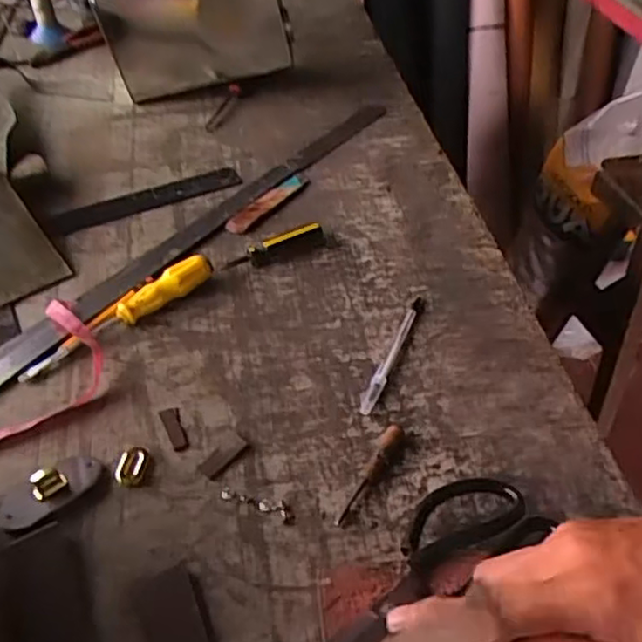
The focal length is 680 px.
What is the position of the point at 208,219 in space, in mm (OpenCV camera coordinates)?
(-128, -115, 771)

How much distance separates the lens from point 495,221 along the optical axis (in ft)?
6.03

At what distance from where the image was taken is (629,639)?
0.28 metres

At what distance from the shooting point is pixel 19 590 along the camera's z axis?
0.47 m

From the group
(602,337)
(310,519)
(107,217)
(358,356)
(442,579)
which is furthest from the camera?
(602,337)

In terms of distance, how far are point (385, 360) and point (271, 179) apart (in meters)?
0.31

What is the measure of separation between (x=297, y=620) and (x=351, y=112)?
2.400ft

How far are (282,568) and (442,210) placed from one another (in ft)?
1.52

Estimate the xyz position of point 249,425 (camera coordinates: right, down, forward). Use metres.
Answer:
(-0.061, 0.088, 0.575)

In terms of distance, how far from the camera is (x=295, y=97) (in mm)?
969

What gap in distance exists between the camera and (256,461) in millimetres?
550

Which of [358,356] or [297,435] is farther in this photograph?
[358,356]

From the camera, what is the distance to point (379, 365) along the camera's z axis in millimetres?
621

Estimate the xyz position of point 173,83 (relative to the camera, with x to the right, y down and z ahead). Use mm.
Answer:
(-233, -375, 1075)

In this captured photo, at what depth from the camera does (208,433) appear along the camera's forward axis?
57.1 centimetres

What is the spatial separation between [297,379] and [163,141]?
0.46m

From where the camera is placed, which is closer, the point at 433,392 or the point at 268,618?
the point at 268,618

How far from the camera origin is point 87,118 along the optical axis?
98.5 centimetres

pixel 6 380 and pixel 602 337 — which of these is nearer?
pixel 6 380

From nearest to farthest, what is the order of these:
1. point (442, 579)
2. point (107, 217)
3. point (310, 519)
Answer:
point (442, 579)
point (310, 519)
point (107, 217)

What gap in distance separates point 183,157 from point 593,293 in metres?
1.06

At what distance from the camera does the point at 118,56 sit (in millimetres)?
1018

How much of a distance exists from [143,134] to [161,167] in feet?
0.30
